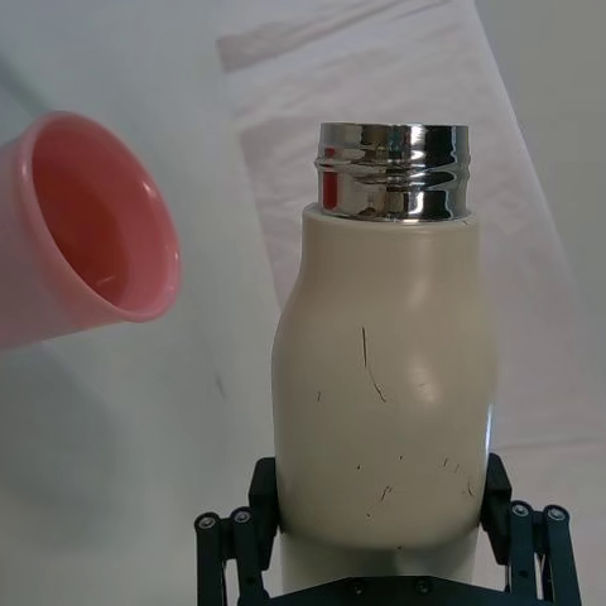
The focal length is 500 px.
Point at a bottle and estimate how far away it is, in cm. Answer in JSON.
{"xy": [384, 346], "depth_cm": 12.6}
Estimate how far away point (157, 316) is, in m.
0.16
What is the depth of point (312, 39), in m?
0.63
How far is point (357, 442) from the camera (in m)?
0.13
